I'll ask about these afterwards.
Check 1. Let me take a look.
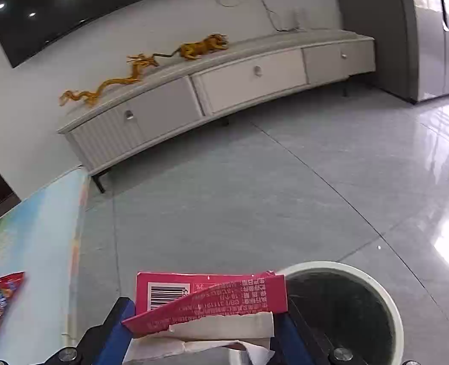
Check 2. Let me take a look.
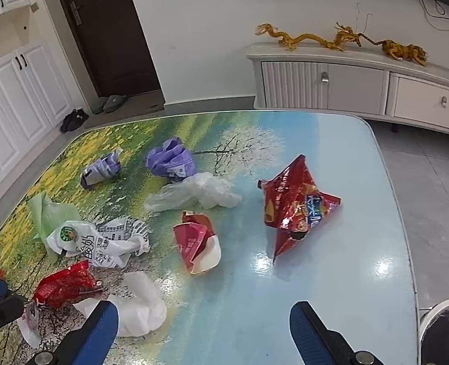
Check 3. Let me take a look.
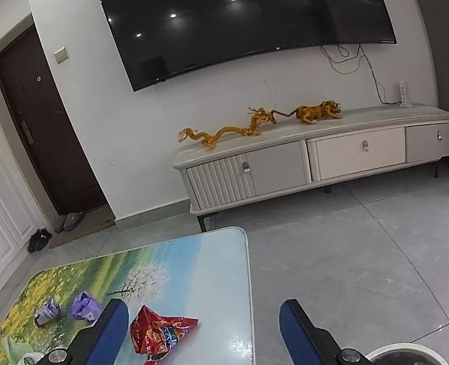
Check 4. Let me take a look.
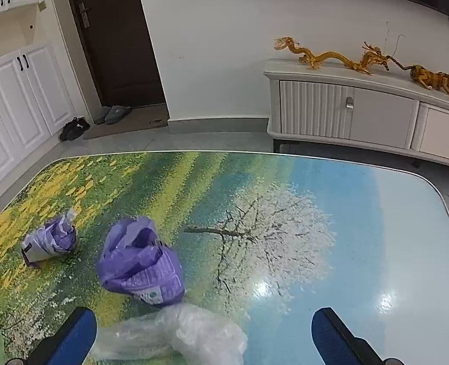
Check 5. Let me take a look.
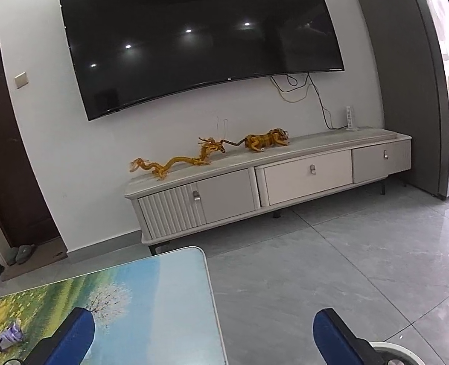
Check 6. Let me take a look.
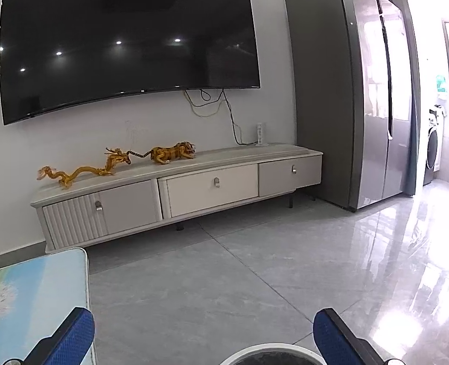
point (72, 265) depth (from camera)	38.2cm
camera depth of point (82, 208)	110.8cm
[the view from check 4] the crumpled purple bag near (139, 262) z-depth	13.2cm
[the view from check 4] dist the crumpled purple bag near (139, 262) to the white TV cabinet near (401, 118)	111.5cm
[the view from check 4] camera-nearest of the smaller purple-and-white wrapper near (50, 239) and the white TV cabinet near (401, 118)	the smaller purple-and-white wrapper
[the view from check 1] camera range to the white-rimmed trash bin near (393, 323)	27.0cm
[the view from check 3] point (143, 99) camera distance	139.9cm
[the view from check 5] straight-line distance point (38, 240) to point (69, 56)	173.9cm
